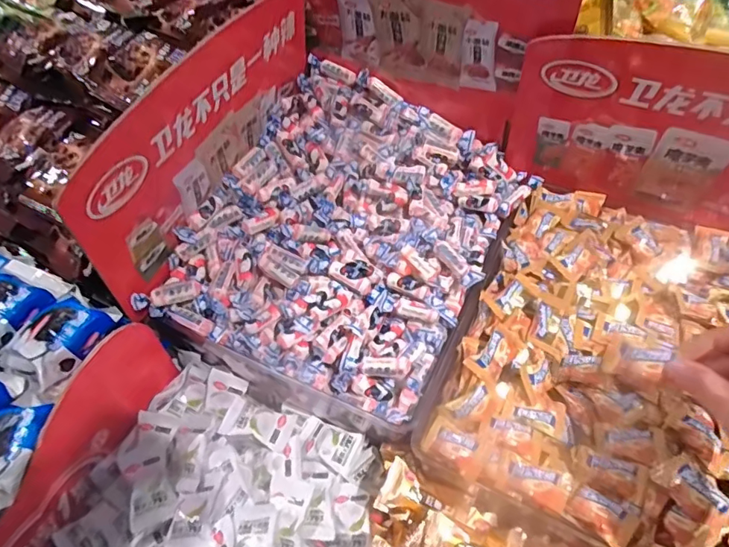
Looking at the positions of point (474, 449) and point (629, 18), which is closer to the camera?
point (474, 449)

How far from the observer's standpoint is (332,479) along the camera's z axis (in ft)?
1.36

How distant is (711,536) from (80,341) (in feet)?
1.45

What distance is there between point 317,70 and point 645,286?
361mm

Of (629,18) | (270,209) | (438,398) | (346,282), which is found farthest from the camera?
(629,18)

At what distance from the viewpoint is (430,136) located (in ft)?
1.58

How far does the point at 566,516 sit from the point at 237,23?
418 mm

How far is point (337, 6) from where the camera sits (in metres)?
0.44

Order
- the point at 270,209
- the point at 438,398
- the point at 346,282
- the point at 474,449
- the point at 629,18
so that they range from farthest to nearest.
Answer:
the point at 629,18 > the point at 270,209 > the point at 346,282 > the point at 438,398 > the point at 474,449

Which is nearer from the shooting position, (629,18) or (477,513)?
(477,513)

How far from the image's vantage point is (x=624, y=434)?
34.7 cm

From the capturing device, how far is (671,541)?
0.31m

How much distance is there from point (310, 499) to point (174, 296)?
0.19 m

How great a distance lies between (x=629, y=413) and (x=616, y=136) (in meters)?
0.22

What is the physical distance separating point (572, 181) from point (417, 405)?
10.84 inches

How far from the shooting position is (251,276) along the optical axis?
417mm

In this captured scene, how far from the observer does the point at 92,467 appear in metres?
0.41

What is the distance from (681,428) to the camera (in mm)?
343

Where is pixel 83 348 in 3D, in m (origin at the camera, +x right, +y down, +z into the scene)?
(-0.210, 0.056, 0.376)

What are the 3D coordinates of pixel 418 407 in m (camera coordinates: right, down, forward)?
(0.040, 0.099, 0.371)

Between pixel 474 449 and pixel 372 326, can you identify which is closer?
pixel 474 449

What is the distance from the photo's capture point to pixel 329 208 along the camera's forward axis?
1.448 feet

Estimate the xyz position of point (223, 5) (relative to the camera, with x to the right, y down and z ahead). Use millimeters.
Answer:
(-131, -250, 468)
